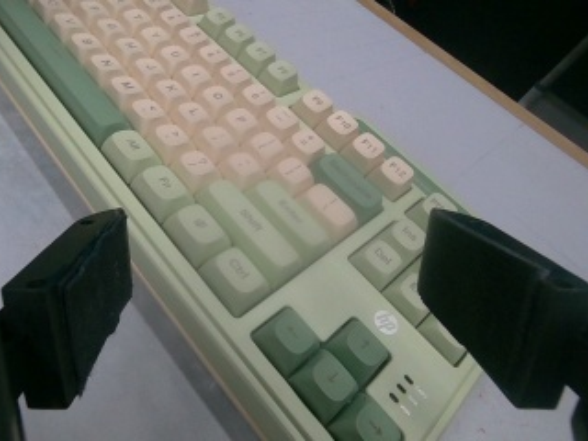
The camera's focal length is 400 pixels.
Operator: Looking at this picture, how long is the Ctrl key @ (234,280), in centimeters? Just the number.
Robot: 2.2
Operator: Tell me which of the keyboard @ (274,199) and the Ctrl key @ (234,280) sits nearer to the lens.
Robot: Ctrl key
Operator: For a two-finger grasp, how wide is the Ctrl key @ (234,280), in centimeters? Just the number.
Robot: 1.6
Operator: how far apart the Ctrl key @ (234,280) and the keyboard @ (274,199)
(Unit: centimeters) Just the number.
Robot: 4.4
